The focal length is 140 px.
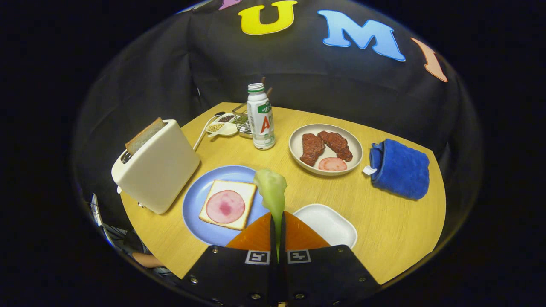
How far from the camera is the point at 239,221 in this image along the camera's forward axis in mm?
210

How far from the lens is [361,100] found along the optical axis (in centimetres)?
45.4

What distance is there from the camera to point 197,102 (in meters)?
0.841

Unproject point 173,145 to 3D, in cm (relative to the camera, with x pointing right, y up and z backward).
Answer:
(-23.9, 2.6, -24.8)

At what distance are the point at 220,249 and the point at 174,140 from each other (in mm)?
296

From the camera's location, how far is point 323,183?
0.286 m

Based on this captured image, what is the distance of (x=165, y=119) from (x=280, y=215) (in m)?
0.985

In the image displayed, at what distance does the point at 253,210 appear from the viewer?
24.1 cm

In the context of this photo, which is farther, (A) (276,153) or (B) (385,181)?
(A) (276,153)

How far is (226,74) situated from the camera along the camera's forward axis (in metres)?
0.616

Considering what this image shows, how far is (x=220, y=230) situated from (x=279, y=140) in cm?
33.1

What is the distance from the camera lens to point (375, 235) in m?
0.170

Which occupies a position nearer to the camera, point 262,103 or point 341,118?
point 262,103

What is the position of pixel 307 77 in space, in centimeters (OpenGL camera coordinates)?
(13.1, 38.5, -49.2)

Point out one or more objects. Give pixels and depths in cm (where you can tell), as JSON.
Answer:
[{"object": "blue plate", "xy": [194, 200], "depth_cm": 25.4}, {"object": "bread", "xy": [228, 204], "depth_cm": 23.4}, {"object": "desk", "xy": [384, 222]}, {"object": "greens", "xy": [272, 192]}]

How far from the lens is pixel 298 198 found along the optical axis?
0.875 ft

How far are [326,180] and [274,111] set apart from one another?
1.481 ft

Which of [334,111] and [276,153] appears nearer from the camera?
[276,153]
